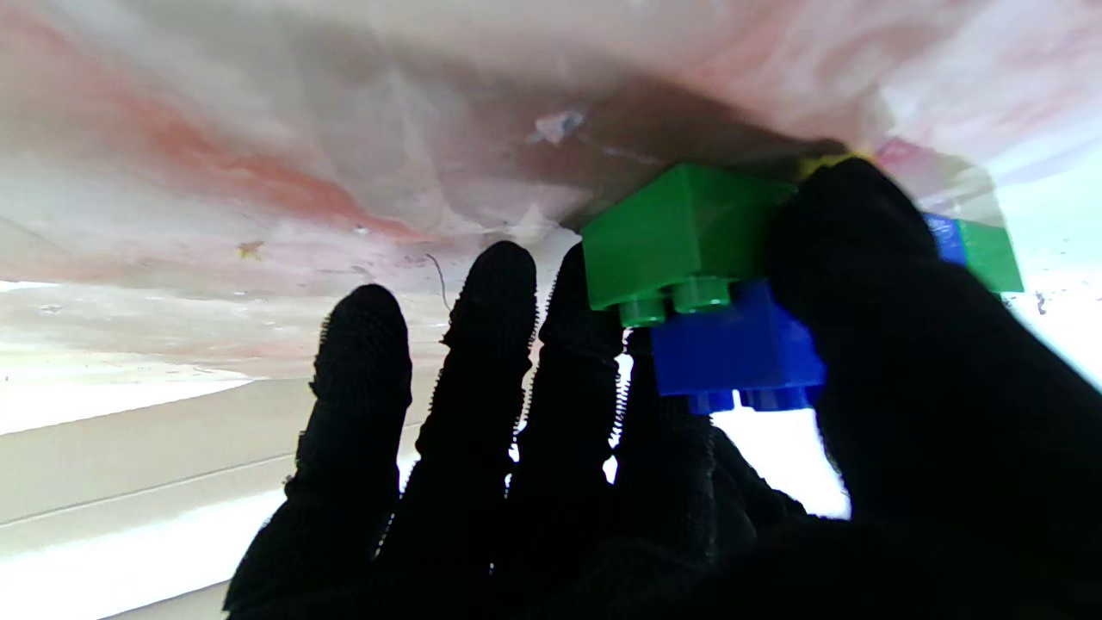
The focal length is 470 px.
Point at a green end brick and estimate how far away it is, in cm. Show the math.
Location: (671, 244)
Endpoints: (586, 265), (769, 218)
Apparent size = sqrt((769 - 586)**2 + (265 - 218)**2) = 189 px
True size ~ 3.5 cm
Distance = focal length * true size / apparent size = 470 * 3.5 / 189 = 8.7 cm
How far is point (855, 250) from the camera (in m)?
0.06
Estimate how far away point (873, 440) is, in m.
0.06
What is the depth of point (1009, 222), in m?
0.12
